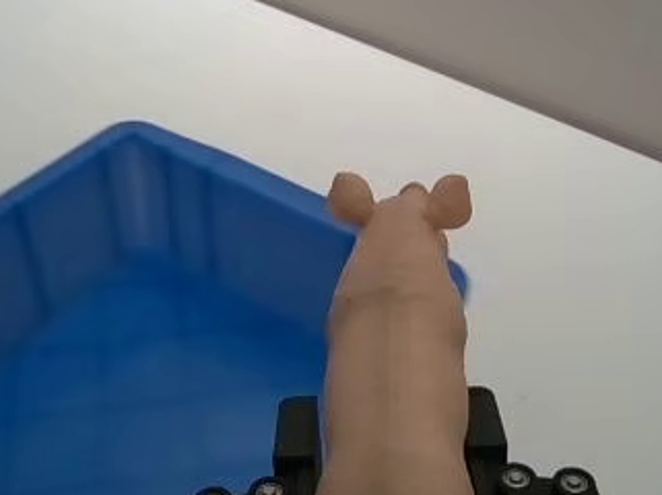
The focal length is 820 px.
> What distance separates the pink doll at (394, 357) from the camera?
0.155 m
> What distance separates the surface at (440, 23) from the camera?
0.536 m
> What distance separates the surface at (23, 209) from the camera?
0.329 m
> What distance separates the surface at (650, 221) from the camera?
0.446 m
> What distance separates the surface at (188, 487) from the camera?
0.314 m
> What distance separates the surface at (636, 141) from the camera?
0.498 m
